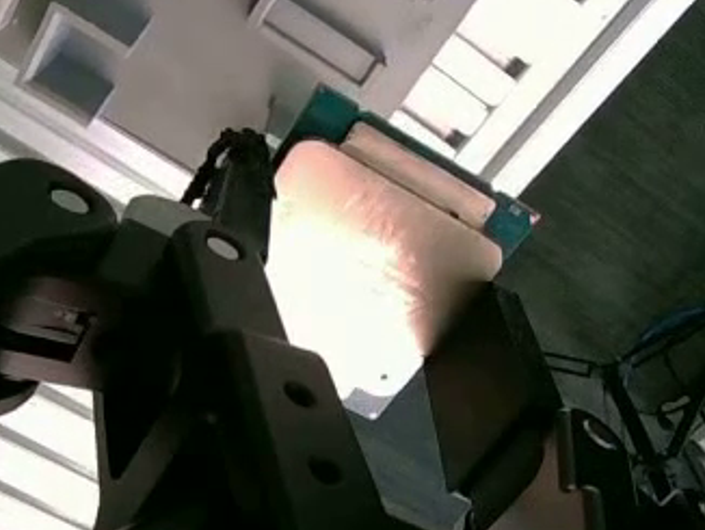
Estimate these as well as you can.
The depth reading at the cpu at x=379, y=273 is 15 cm.
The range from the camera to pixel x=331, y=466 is 8 cm.
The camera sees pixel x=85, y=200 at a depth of 11 cm.
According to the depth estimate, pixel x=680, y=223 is 135 cm from the camera.
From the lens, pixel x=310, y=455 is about 8 cm away.
